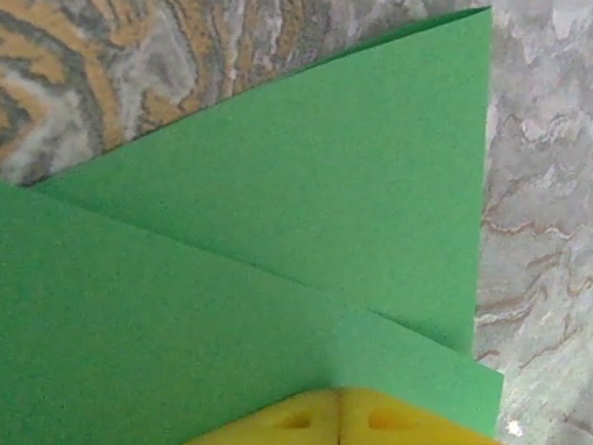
Please report the distance between the lens and the spot at pixel column 385, row 421.
A. 245 millimetres
B. 81 millimetres
C. 425 millimetres
D. 141 millimetres
B
What's the depth to the spot at pixel column 329, row 337?
A. 274 millimetres
B. 86 millimetres
C. 153 millimetres
D. 489 millimetres
B
Looking at this photo, would you say the spot at pixel column 431, row 209 is nearer to the camera than the spot at pixel column 179, row 284?
A. No
B. Yes
A
which is deeper the spot at pixel column 426, row 230 or the spot at pixel column 199, row 63
A. the spot at pixel column 426, row 230
B. the spot at pixel column 199, row 63
A
Measure the spot at pixel column 426, row 230 to the spot at pixel column 329, row 337, straight line. Report lengths in millimeters.
24 millimetres.
